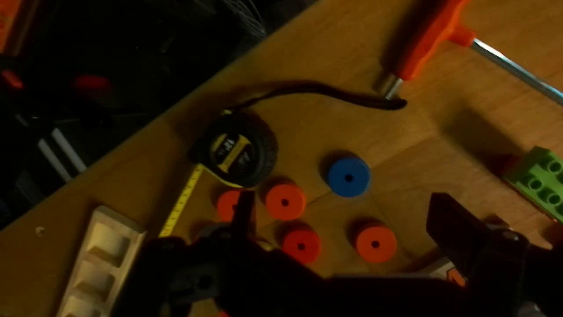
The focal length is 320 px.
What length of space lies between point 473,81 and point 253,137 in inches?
7.33

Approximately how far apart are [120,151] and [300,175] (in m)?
0.182

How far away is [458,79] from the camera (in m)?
0.265

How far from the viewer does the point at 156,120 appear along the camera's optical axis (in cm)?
31.2

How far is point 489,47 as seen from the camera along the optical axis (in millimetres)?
255

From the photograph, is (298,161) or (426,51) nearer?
(426,51)

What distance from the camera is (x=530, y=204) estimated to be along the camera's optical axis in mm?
280

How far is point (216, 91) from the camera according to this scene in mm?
296

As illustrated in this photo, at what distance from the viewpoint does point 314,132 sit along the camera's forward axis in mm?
291

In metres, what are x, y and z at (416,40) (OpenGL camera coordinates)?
(0.105, 0.095, -0.256)

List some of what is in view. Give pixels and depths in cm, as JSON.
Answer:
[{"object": "blue token", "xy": [343, 182], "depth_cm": 28.9}, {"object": "tape measure", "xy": [237, 149], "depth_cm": 27.0}, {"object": "orange token", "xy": [373, 253], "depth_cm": 30.3}]

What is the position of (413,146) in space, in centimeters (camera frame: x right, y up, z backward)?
(11.4, 1.2, -28.2)

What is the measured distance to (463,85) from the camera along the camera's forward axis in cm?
26.6

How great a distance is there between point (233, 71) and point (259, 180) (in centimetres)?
10.0

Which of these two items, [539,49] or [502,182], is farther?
[502,182]

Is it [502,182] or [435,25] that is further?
[502,182]

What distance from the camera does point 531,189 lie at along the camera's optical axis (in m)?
0.229

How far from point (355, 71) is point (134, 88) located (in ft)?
3.271
